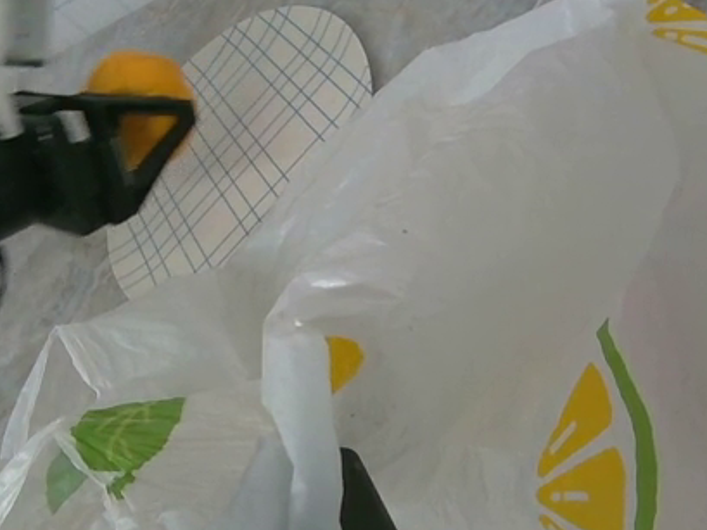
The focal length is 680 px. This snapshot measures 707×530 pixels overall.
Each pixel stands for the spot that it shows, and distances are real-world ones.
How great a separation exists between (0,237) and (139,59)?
12.9 centimetres

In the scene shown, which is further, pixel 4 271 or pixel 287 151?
pixel 4 271

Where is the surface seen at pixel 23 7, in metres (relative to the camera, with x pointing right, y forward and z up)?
(-0.162, 0.317, 0.127)

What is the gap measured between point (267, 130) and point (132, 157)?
14.0 centimetres

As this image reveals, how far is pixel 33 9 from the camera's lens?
32.1 centimetres

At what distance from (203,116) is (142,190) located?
19.3 cm

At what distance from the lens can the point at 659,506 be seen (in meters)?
0.225

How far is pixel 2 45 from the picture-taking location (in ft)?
1.026

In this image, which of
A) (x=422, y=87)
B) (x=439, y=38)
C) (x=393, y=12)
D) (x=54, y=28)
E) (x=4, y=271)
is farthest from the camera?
(x=54, y=28)

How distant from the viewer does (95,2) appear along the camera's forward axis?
710 mm

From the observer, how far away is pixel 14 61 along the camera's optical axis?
32.1 cm

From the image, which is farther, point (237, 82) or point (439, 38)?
point (237, 82)

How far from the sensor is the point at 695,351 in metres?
0.238

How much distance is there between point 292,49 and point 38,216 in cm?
24.1

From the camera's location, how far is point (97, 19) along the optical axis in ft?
2.402

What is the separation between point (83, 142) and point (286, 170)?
0.510 ft

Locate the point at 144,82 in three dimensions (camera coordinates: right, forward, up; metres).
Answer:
(-0.119, 0.375, 0.105)

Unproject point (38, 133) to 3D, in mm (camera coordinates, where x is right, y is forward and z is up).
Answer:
(-156, 323, 65)

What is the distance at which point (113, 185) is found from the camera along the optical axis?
34.1 cm

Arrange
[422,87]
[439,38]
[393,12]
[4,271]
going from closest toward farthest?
[422,87] → [439,38] → [393,12] → [4,271]

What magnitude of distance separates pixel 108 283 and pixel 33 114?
224 millimetres

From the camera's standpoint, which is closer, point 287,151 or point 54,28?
point 287,151

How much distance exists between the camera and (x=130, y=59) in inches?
14.91
